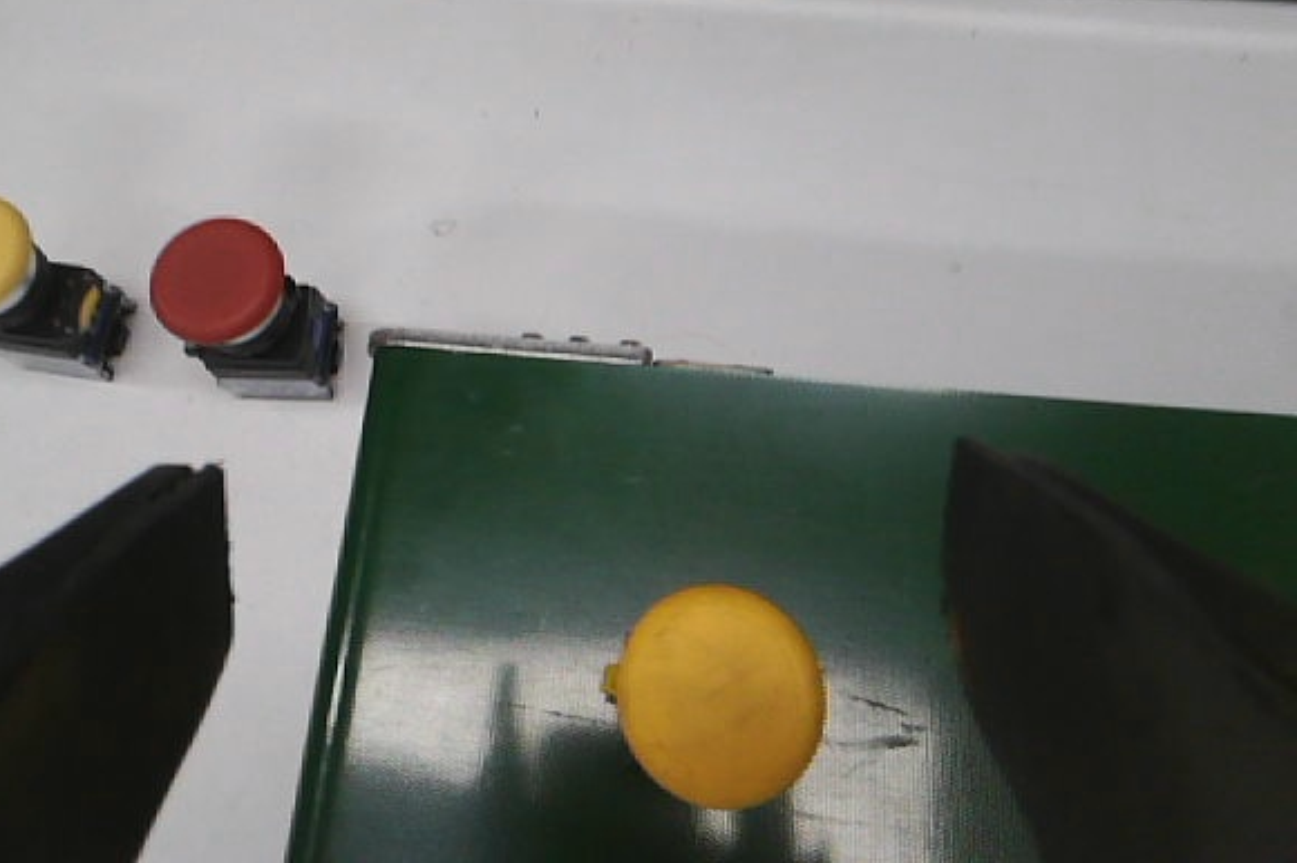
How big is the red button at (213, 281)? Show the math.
Physical span ≈ 3.7 cm
Endpoints: (150, 281), (282, 281)
Span in pixels = 282 − 150 = 132 px
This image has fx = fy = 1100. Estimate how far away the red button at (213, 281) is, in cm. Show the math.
Distance = focal length × physical span / span in pixels = 1100 × 3.7 / 132 = 30.8 cm
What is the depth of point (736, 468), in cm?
29.0
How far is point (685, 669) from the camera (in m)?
0.19
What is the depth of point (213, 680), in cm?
10.3
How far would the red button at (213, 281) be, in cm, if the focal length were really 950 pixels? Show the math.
Distance = focal length × physical span / span in pixels = 950 × 3.7 / 132 = 26.6 cm
